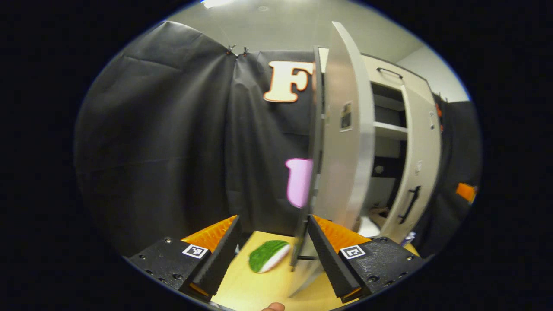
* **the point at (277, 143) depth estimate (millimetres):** 723
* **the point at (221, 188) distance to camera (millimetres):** 729
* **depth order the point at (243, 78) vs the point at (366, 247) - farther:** point at (243, 78)
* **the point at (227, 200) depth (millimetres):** 773
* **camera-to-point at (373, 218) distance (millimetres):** 459
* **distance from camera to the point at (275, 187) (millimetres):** 757
